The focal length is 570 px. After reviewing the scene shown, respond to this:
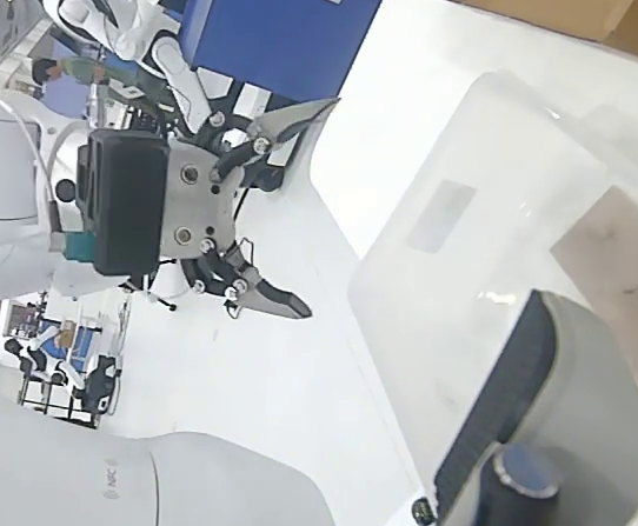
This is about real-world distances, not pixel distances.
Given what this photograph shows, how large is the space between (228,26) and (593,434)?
1469 mm

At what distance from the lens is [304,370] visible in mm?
2179

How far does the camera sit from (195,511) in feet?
1.463

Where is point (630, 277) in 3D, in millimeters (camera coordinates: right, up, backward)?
(186, -9, -382)

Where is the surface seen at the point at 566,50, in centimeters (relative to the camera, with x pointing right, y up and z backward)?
(18.6, 16.0, -47.8)

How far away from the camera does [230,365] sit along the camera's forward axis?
2742mm

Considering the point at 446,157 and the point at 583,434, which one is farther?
the point at 446,157

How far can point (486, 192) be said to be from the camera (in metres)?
0.454

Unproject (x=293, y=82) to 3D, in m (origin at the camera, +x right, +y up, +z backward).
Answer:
(-0.048, 0.466, -1.509)

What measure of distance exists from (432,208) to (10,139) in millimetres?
305

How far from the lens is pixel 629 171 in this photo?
1.322 ft

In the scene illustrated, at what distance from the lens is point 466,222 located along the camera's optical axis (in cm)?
46.6

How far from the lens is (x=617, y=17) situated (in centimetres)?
35.6

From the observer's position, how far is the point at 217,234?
0.350 m

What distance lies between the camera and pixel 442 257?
0.484m

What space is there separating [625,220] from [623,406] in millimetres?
342

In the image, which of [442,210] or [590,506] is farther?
[442,210]

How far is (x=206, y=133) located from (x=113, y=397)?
4.283m

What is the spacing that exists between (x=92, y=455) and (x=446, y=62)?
0.504 m

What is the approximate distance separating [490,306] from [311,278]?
1.957m
